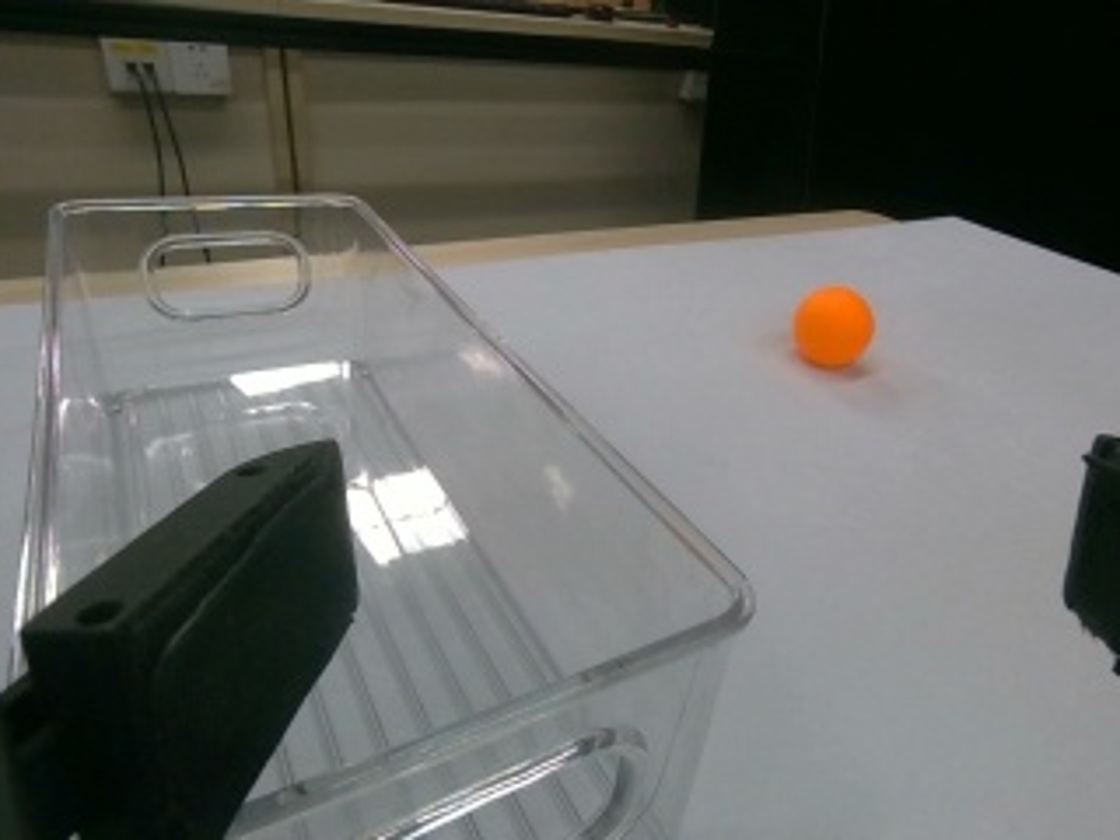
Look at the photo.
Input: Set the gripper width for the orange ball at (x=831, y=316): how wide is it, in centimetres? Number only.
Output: 3.7
